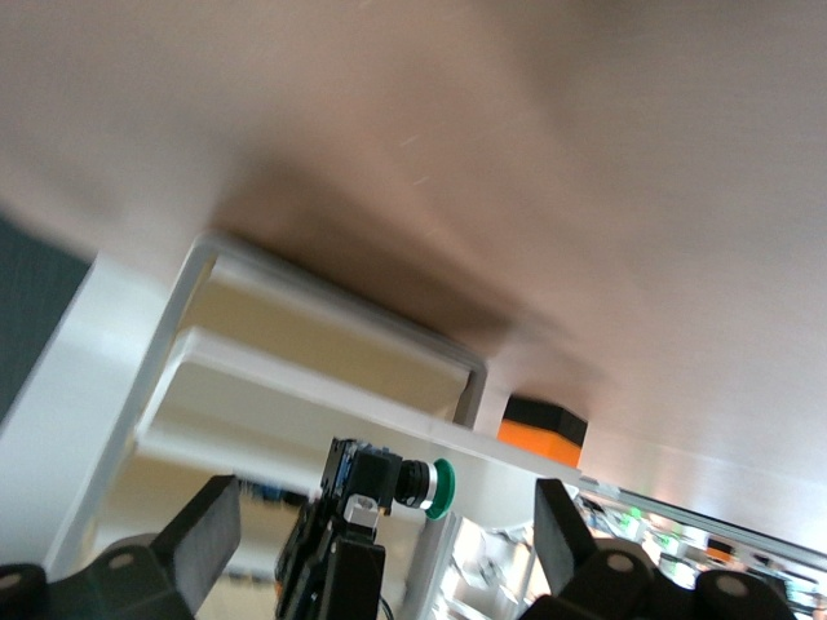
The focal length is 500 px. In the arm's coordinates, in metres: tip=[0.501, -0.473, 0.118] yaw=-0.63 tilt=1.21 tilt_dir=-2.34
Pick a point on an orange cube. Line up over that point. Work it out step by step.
Orange cube: at (543, 429)
Spot straight below the gripper: (492, 195)
Error right in the picture ≈ 0.123 m
Error up in the picture ≈ -0.403 m
Picture right, in the arm's axes = (cos(yaw), sin(yaw)) = (cos(-0.63), sin(-0.63)) = (0.808, -0.589)
Picture up, in the arm's axes = (-sin(yaw), cos(yaw)) = (0.589, 0.808)
Move = error right × picture right + error up × picture up = 0.123 × (0.808, -0.589) + (-0.403) × (0.589, 0.808) = (-0.138, -0.398) m
New position = tip + move = (0.501, -0.473) + (-0.138, -0.398) = (0.363, -0.871) m
Distance to move = √((-0.138)² + (-0.398)²) = 0.421 m
Lined up to begin with (within 0.02 m)? 0.421 ≥ 0.02, so no
